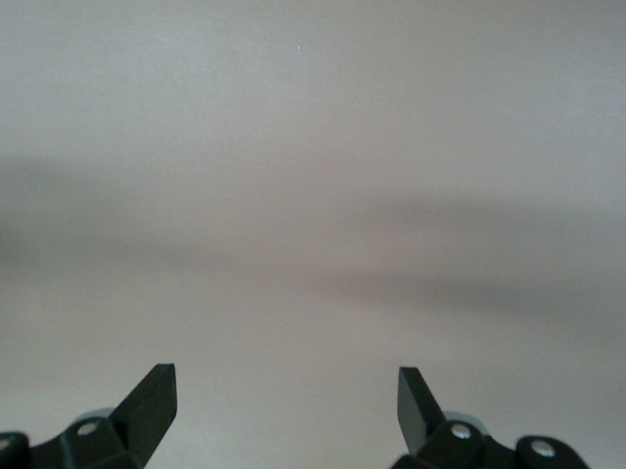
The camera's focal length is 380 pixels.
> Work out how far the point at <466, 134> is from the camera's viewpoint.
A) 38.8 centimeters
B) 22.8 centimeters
A)
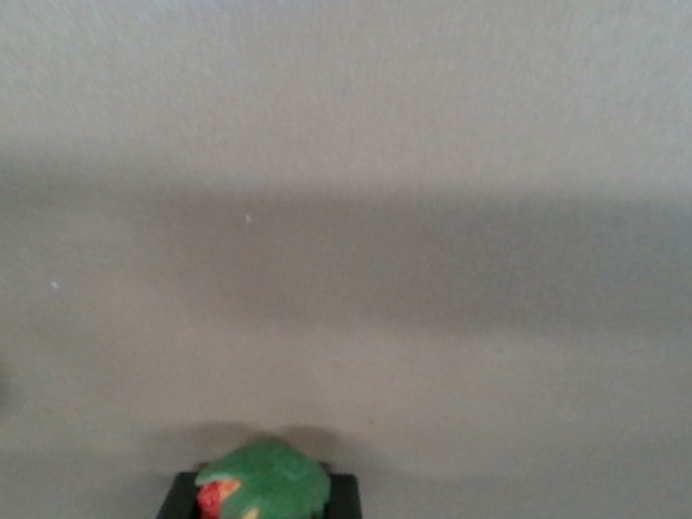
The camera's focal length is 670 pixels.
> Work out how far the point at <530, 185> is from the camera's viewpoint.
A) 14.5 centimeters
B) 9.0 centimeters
A)
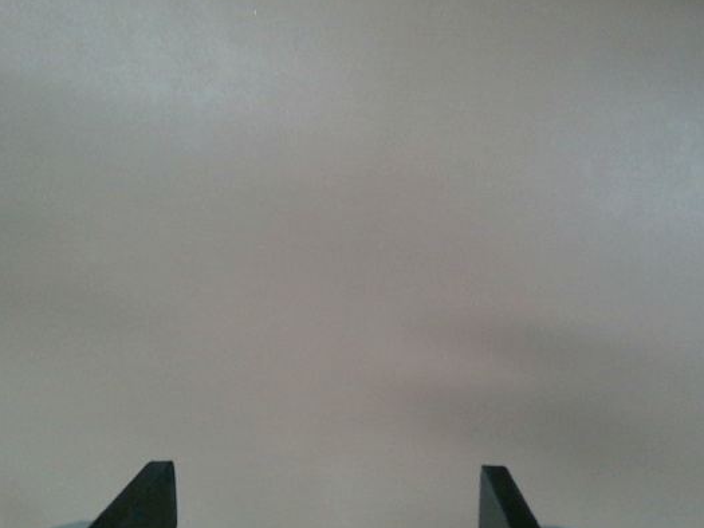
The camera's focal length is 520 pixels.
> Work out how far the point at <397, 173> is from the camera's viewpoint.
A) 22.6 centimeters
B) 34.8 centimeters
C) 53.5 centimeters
C)
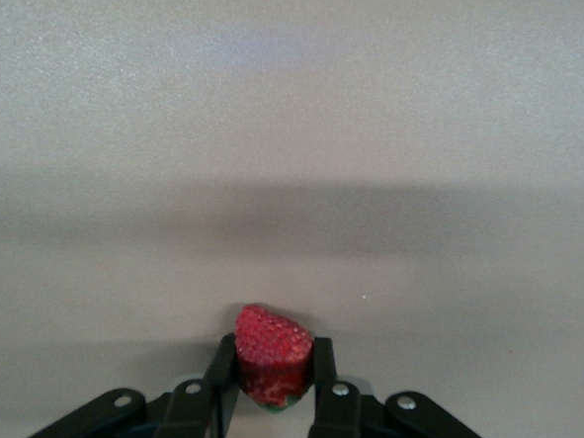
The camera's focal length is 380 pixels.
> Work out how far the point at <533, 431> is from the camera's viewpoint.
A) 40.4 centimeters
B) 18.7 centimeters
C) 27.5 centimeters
B)
